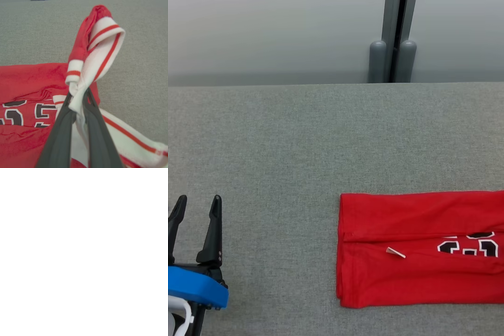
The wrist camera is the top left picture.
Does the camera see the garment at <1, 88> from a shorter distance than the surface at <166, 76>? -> yes
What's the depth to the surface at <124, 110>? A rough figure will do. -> It's roughly 18 cm from the lens.
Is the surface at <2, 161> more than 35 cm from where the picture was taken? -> no
